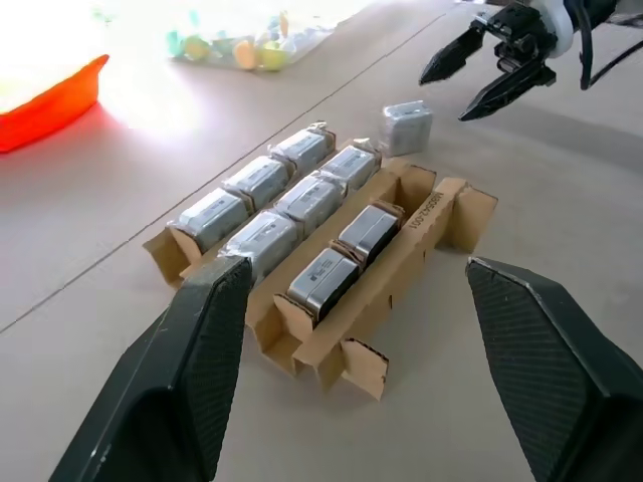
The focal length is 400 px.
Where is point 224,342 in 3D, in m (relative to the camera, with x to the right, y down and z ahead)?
(-0.019, 0.020, 0.079)

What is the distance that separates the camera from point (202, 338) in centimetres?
6.7

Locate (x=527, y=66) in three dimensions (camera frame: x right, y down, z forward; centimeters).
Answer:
(17.5, -15.0, 33.2)

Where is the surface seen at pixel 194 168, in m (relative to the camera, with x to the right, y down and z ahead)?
(-0.115, -0.067, 0.358)

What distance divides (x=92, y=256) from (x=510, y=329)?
0.294 m

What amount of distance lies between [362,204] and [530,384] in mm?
206

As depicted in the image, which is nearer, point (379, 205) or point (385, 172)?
point (379, 205)

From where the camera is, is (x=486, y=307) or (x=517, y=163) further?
(x=517, y=163)

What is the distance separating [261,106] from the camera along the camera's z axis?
0.431 m

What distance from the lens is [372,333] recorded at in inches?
9.37

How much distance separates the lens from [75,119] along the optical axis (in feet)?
1.380

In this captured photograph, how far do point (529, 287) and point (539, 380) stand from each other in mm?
17

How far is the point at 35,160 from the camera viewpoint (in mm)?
370

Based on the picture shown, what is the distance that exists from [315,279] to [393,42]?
452mm

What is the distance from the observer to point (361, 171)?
0.280m

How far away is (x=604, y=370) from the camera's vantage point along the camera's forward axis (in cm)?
6.0

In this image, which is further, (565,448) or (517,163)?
(517,163)

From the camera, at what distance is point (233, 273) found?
89mm

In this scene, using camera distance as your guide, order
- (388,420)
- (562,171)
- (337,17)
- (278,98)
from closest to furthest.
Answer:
(388,420) → (562,171) → (278,98) → (337,17)

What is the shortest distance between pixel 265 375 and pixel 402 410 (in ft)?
0.258

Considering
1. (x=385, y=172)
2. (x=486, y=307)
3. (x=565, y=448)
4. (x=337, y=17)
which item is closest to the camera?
(x=565, y=448)

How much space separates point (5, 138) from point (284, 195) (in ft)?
0.986

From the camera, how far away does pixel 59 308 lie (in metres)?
0.258
